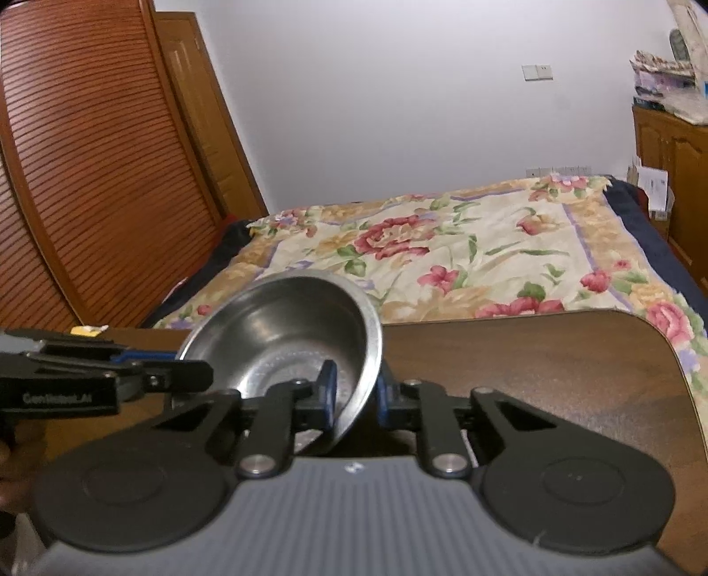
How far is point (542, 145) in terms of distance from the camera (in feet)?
4.692

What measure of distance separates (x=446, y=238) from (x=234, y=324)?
0.749 meters

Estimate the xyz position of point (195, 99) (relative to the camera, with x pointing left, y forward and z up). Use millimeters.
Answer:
(980, 1554, 1153)

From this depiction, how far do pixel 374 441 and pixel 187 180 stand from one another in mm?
1211

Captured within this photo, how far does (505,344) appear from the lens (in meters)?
0.170

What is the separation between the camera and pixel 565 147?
138.0cm

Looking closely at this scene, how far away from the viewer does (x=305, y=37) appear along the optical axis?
1.432 meters

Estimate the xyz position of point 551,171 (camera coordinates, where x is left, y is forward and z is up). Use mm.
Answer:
(-1071, 1488, 656)

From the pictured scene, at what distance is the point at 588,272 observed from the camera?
1.833 feet

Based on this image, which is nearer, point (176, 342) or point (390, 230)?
point (176, 342)

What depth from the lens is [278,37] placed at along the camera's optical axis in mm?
1462

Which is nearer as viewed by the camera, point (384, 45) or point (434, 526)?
point (434, 526)

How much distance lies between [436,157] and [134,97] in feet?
4.943

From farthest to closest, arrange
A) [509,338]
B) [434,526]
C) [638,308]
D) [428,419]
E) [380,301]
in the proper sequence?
[380,301], [638,308], [509,338], [428,419], [434,526]

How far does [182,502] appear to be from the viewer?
38mm

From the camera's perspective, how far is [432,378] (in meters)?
0.170

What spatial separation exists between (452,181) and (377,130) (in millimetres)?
510

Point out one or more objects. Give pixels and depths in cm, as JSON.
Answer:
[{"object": "slatted wooden door", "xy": [89, 177], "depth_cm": 67.7}, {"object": "bowl", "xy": [283, 332], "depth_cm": 20.0}]
